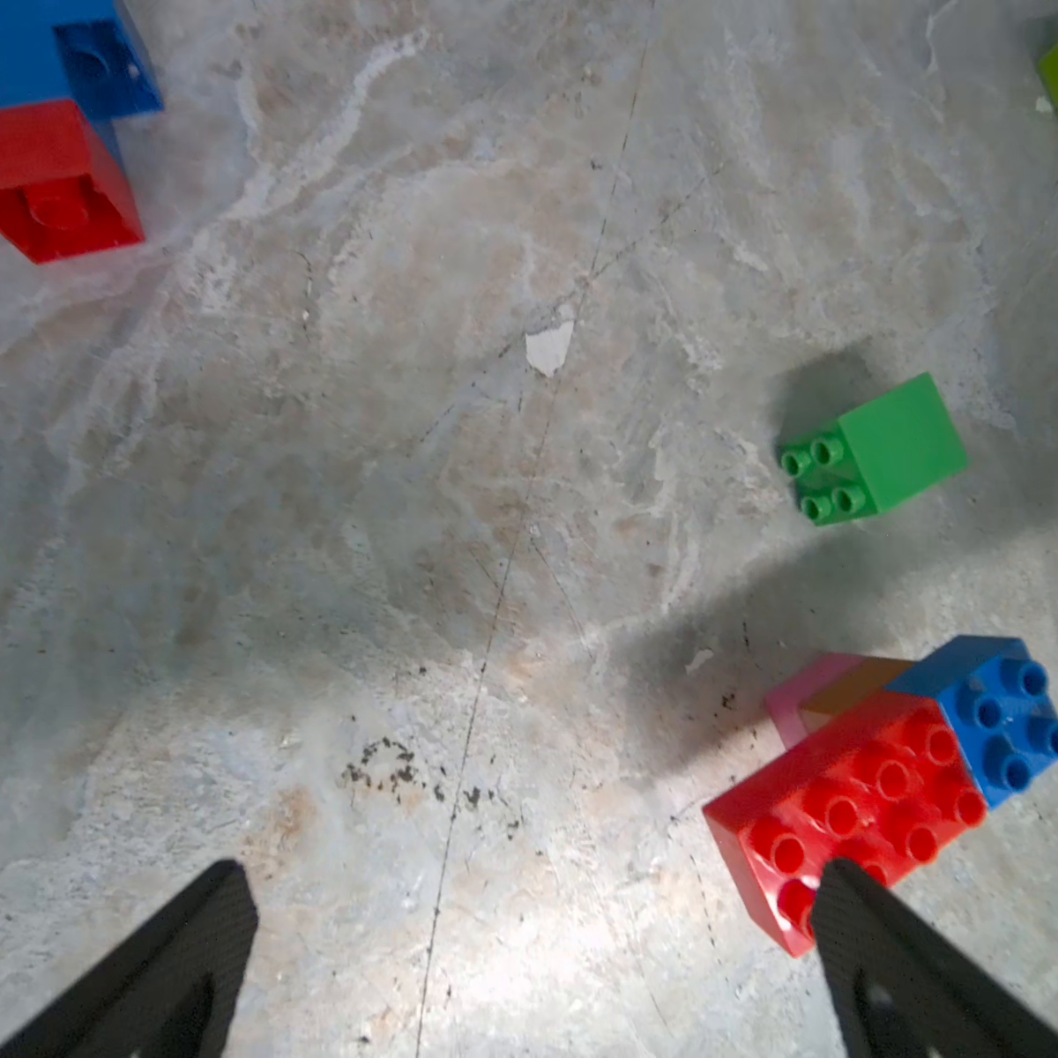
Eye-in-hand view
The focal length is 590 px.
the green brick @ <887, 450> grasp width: 3.2 cm.
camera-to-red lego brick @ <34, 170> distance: 15.2 cm.
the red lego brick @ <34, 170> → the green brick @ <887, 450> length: 25.2 cm.
